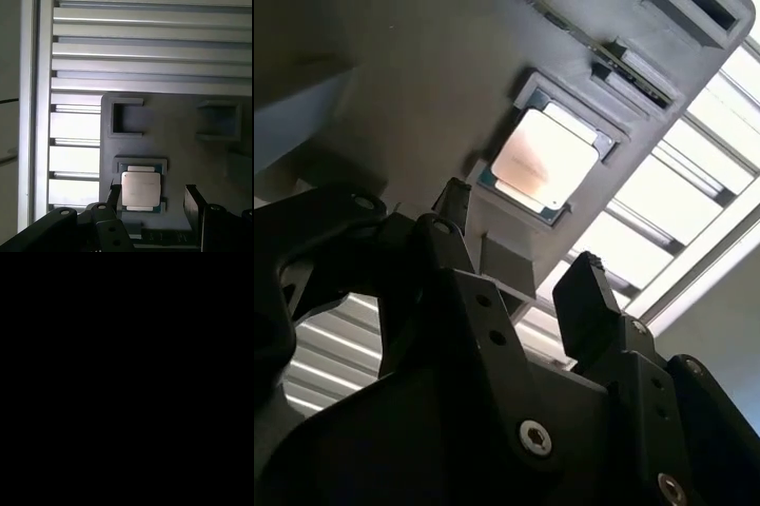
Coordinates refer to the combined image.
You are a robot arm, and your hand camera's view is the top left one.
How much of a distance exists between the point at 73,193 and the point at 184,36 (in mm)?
223

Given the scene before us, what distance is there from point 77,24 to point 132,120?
0.129 metres

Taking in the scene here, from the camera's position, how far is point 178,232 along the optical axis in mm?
232

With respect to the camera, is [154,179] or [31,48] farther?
[31,48]

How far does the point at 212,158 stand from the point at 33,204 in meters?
0.220

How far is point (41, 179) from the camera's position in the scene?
0.251 meters

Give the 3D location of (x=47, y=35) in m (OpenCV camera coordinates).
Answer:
(-0.091, -0.105, 0.244)

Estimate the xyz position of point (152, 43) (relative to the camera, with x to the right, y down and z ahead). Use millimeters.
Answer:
(30, -94, 236)

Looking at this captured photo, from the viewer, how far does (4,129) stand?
1.119m

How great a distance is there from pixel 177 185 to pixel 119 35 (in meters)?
0.183

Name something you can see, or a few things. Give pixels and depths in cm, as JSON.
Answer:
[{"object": "cpu", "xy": [141, 189], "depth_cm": 22.0}]

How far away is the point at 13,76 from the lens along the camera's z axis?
3.646 ft

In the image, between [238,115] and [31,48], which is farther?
[31,48]

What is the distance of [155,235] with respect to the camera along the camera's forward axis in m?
0.227

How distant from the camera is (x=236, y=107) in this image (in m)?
0.189

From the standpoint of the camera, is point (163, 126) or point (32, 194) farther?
point (32, 194)

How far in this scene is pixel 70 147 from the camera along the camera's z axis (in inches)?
9.71

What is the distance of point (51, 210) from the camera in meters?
0.252
